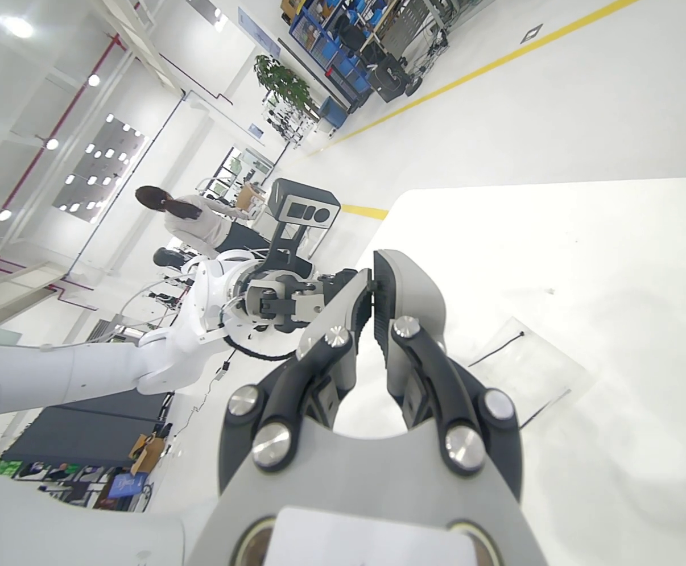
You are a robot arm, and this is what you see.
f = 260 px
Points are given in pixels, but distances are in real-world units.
Kindly provide the distance between the spot at (661, 156) and the spot at (292, 172). Tell me briefly.
Answer:
They're about 19.6 feet apart.
Which is the closer of the two, the spot at (292, 172) or the spot at (661, 156)? Tell me briefly.
Answer:
The spot at (661, 156), it seems.
Between the spot at (238, 79) and the spot at (207, 157), what's the distance? Tell me briefly.
Answer:
Roughly 5.9 feet.
